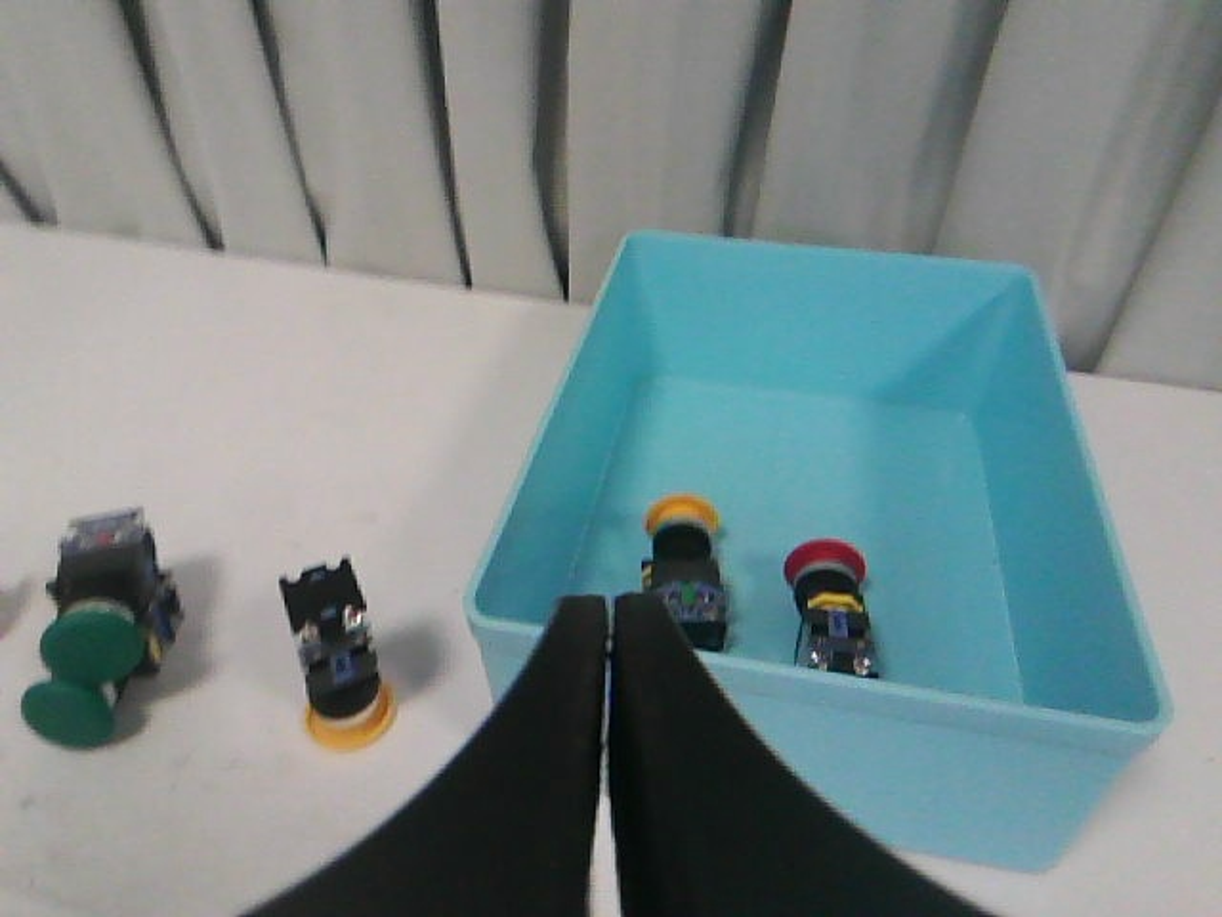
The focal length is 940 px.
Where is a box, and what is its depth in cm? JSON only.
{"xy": [871, 400], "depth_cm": 59.4}
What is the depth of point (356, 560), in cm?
49.7
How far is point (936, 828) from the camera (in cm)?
36.0
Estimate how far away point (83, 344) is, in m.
0.643
